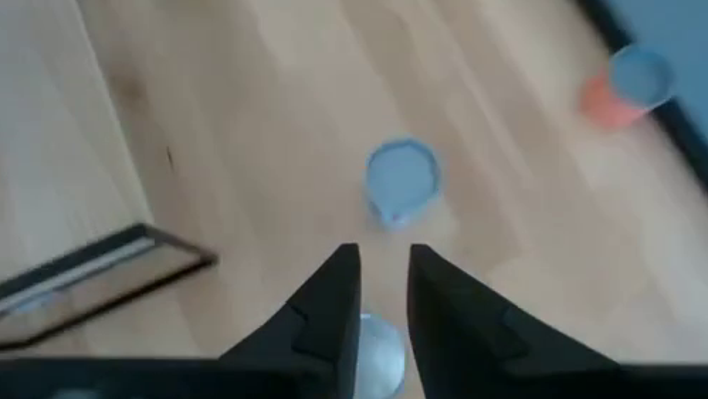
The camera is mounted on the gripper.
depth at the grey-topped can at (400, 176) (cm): 39.5
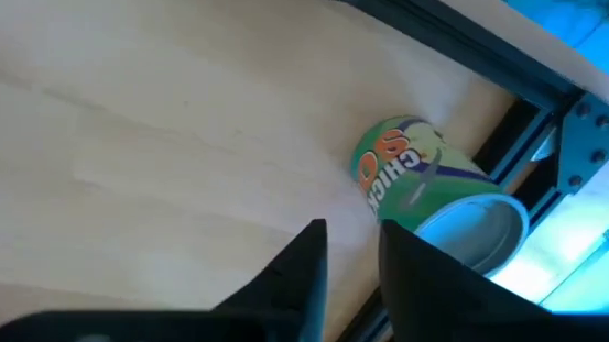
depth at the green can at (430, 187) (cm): 16.4
